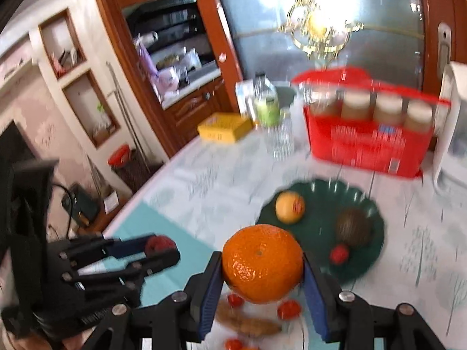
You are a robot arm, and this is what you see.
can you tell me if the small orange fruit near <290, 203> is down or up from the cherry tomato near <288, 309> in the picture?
up
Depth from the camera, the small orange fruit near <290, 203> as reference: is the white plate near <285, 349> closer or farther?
closer
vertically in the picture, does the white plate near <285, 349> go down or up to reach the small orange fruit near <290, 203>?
up
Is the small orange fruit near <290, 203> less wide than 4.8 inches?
yep
